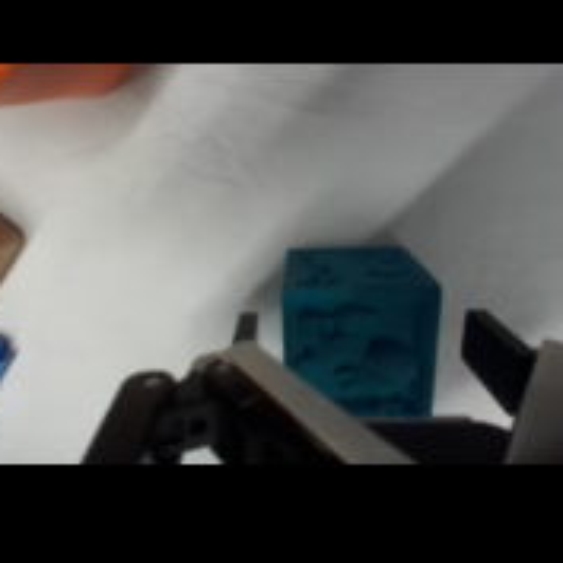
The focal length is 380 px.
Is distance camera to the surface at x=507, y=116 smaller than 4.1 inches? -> No.
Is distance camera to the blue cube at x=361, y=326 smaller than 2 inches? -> No.
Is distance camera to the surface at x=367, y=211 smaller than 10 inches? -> Yes.
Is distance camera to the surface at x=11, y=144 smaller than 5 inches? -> No.
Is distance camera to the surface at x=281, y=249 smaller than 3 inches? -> No.
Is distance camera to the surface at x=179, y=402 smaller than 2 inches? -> No.
